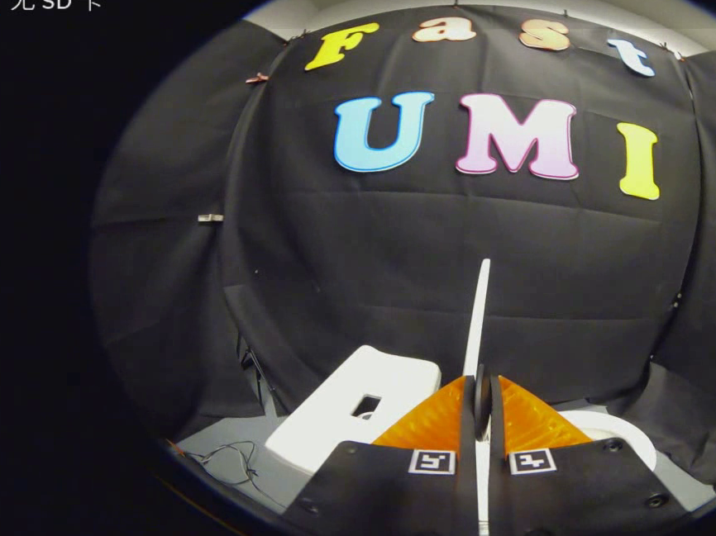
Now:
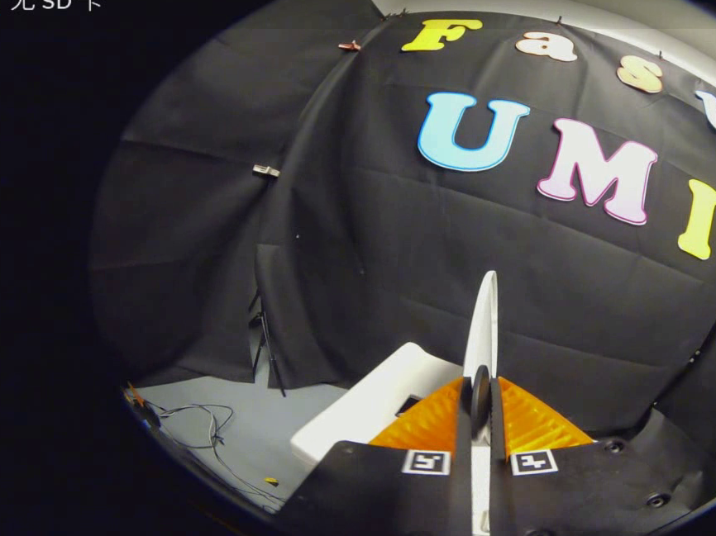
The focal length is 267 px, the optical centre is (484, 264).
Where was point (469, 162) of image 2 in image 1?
[385, 160]
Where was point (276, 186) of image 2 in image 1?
[223, 229]
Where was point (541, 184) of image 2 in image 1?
[460, 163]
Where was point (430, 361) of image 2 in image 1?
[388, 360]
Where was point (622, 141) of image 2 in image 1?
[535, 102]
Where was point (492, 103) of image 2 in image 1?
[396, 98]
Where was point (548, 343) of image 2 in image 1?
[514, 318]
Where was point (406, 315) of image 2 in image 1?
[371, 321]
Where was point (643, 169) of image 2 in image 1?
[563, 124]
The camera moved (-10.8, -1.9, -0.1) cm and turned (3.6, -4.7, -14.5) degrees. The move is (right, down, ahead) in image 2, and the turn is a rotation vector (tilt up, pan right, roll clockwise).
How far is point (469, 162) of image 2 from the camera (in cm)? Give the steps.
Same point in image 1: (385, 160)
Lens distortion: too large to triangulate
Estimated depth ≈ 78.8 cm
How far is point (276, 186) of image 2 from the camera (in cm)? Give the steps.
Same point in image 1: (223, 229)
Lens distortion: too large to triangulate
Estimated depth ≈ 72.6 cm
